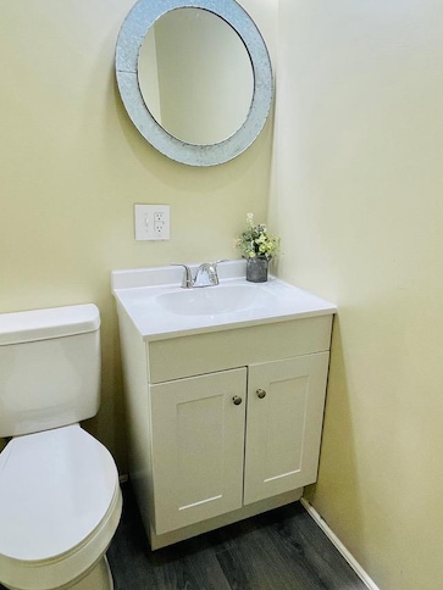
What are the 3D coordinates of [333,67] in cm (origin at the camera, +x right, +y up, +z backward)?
(34, 69, -127)

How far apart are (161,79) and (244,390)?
107cm

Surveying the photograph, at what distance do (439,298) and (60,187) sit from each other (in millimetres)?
1196

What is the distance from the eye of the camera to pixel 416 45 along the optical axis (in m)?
0.98

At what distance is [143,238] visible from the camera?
1542 millimetres

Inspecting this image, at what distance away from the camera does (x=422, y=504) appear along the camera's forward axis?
1.07m

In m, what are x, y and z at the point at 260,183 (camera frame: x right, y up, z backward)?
(0.16, 0.44, -1.67)

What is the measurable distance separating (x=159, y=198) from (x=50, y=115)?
16.6 inches

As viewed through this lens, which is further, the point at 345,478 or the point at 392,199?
the point at 345,478

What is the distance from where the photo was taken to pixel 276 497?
1561 mm

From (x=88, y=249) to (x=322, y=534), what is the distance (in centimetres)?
135

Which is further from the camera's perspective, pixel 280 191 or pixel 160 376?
pixel 280 191

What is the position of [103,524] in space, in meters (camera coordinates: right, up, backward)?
(-0.30, -0.58, -1.03)

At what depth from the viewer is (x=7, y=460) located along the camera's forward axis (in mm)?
1229

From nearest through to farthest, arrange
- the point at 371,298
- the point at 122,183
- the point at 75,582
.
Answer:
the point at 75,582, the point at 371,298, the point at 122,183

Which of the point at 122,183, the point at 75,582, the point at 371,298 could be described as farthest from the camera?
the point at 122,183

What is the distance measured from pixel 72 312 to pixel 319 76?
3.68 feet

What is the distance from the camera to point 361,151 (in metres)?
1.18

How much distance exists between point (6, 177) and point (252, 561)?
1518 mm

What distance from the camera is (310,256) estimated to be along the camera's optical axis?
146cm

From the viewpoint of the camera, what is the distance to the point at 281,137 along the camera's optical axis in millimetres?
1564

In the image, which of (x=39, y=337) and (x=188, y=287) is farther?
(x=188, y=287)

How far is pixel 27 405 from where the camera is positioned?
1342 mm
